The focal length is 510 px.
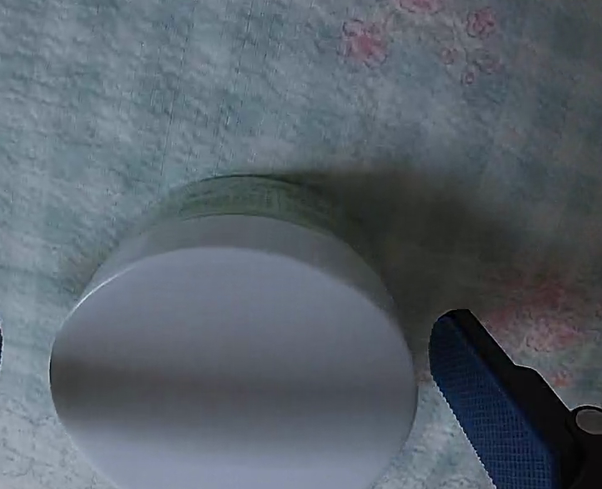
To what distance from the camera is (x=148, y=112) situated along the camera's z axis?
0.348 feet

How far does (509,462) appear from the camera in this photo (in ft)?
0.27

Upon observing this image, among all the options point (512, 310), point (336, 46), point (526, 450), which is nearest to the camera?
point (526, 450)

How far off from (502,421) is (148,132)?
0.09 m

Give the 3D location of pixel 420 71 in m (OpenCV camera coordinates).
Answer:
(0.027, -0.037, 0.106)

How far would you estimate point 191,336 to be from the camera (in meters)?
0.08

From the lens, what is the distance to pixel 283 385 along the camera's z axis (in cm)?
8.7

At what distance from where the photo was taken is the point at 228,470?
95 millimetres

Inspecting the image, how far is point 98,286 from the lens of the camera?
0.259 feet

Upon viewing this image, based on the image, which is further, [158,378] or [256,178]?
[256,178]

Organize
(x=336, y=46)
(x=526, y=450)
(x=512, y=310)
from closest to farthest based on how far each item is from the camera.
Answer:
(x=526, y=450), (x=336, y=46), (x=512, y=310)

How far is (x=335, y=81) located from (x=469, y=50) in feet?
0.10

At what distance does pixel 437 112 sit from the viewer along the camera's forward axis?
0.361ft

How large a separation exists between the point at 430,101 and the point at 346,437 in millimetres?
72

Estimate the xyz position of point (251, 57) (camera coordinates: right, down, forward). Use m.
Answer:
(-0.010, -0.040, 0.103)

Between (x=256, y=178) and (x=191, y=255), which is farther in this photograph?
(x=256, y=178)

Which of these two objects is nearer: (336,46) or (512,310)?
(336,46)

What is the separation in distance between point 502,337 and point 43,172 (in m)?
0.13

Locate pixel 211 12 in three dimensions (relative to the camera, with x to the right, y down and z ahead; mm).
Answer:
(-18, -49, 99)

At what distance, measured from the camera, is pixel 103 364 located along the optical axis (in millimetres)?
84

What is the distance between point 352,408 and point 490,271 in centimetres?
5.7

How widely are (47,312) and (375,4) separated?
111 millimetres

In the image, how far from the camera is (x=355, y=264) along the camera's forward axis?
9.1cm
